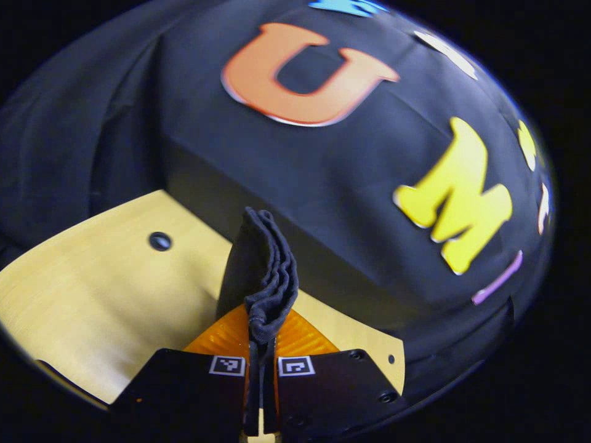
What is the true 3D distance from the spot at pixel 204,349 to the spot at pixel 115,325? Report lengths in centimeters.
28.4
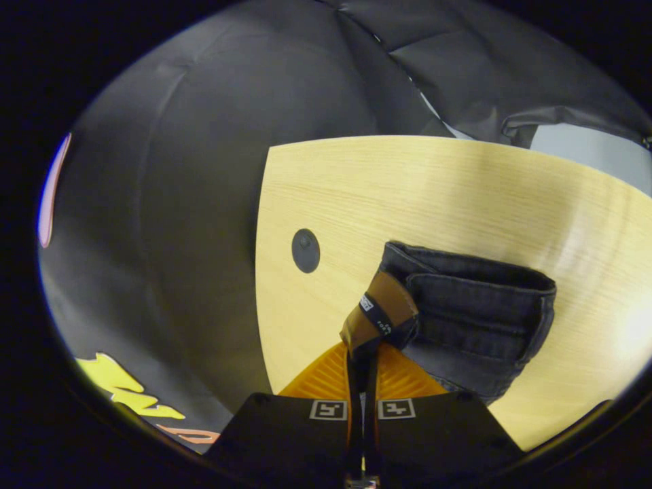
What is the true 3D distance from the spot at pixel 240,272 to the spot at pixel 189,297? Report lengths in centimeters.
13.1
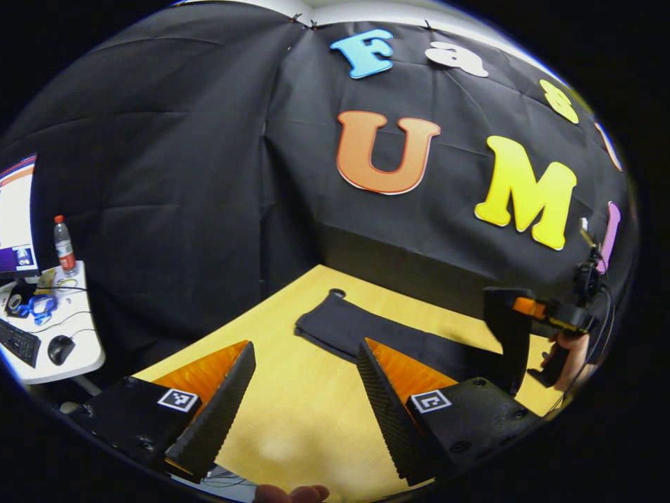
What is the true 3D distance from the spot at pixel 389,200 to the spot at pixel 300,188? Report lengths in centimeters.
31.5
